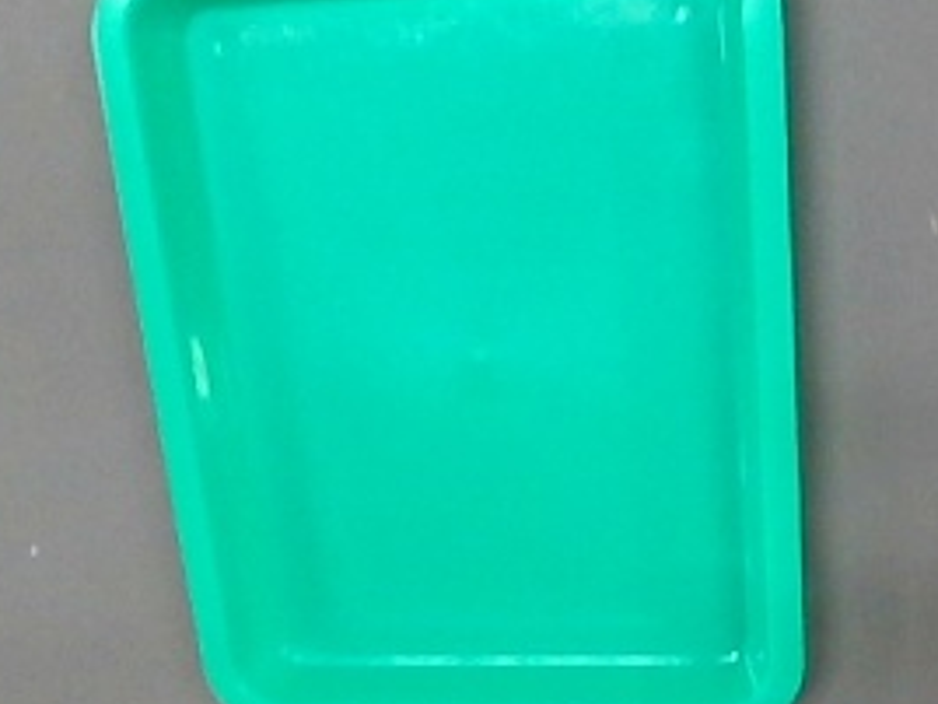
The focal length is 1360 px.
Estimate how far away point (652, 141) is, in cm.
52.8
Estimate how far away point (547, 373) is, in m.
0.563
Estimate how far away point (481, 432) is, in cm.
57.5
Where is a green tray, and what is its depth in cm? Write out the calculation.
Position in the image: (453, 173)
Edge pixels: (143, 341), (794, 313)
Size in the image = √((794 - 143)² + (341 - 313)²) = 652 px
Actual size ≈ 26.1 cm
Distance = focal length · actual size / size in the image = 1360 · 26.1 / 652 = 54.4 cm
